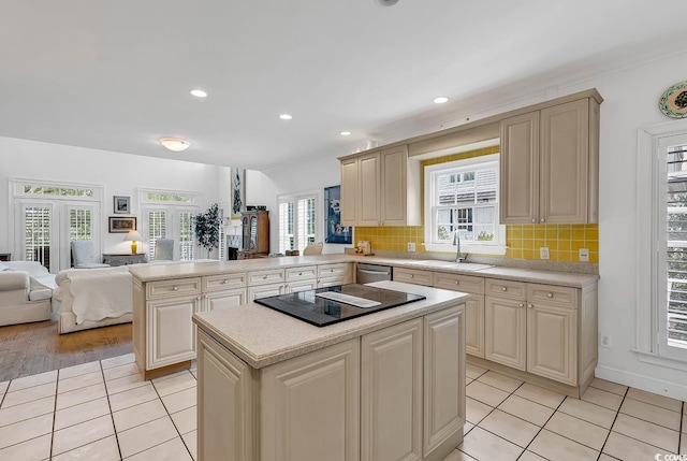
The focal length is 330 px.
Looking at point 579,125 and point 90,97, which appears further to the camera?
point 90,97

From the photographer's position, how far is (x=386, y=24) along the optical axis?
2.12 m

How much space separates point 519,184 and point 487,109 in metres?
1.01

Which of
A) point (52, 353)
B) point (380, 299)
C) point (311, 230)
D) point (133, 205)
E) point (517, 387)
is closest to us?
point (380, 299)

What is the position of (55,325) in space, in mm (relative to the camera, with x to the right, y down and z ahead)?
(-3934, 1289, 4512)

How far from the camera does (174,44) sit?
2332mm

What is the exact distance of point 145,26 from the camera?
212 cm

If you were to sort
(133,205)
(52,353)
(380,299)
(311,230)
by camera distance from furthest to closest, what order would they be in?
(133,205), (311,230), (52,353), (380,299)

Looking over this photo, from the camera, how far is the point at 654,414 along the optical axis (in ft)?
7.56

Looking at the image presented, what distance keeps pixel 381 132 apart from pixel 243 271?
103 inches

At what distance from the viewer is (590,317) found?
2697 mm

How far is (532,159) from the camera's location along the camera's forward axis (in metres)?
2.89

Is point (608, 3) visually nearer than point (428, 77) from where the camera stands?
Yes

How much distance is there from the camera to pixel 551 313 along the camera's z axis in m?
2.60

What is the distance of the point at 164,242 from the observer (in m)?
8.64

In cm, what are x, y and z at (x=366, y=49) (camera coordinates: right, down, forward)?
(17, -132, 242)

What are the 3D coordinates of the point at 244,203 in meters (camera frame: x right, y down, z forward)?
(-2.51, -0.68, 8.37)

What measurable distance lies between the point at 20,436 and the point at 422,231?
398cm

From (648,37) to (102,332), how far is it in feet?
20.1

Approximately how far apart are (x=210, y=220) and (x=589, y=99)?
9.16m

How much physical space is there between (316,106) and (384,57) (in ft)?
3.96

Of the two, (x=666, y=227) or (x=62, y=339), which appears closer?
(x=666, y=227)

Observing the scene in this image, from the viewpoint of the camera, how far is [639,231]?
262cm
